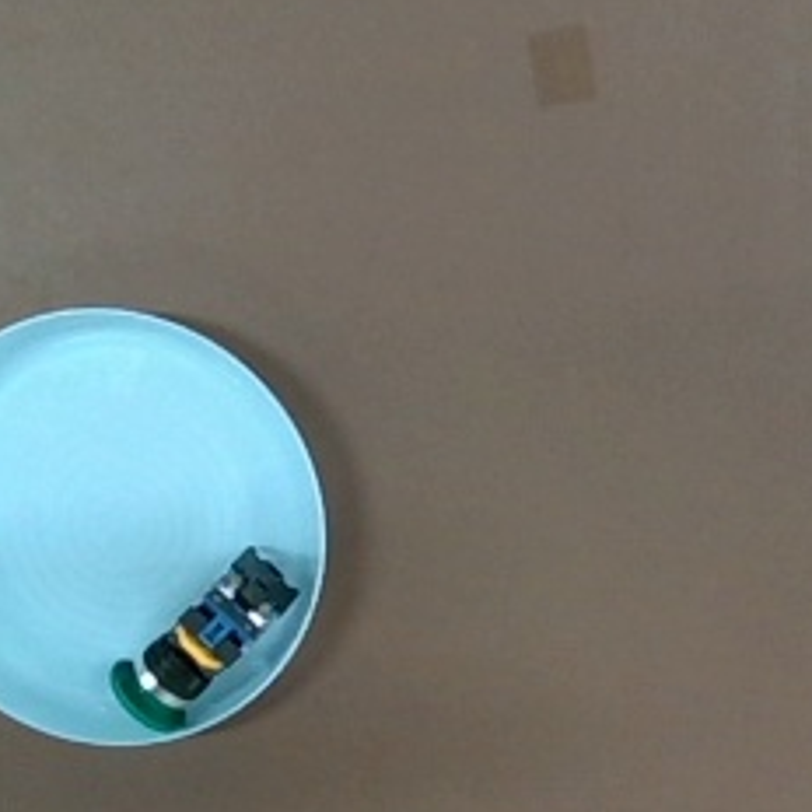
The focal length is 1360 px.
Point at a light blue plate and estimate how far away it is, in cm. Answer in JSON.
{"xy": [96, 460], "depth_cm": 57.2}
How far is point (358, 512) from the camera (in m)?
0.572
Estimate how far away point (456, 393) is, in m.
0.562
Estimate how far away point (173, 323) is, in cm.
54.5
